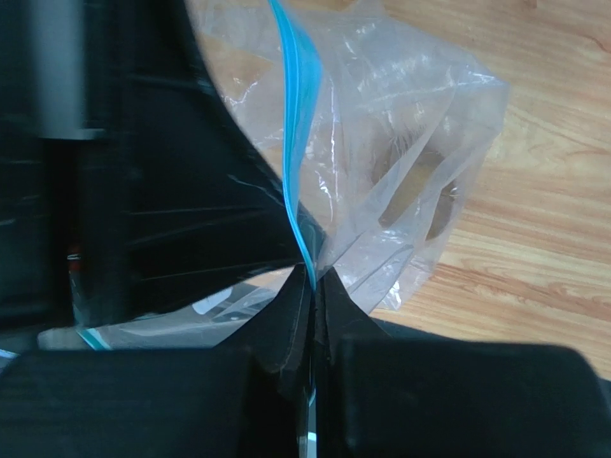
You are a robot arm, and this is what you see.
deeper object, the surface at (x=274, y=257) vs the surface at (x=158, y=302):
surface at (x=274, y=257)
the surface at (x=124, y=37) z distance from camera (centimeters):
8.3
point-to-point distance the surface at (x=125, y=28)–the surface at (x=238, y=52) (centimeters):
22.3
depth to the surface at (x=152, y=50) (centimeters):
9.3
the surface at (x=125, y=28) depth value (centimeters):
8.2
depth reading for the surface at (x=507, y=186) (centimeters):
30.4
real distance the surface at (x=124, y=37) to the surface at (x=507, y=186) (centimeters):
29.1
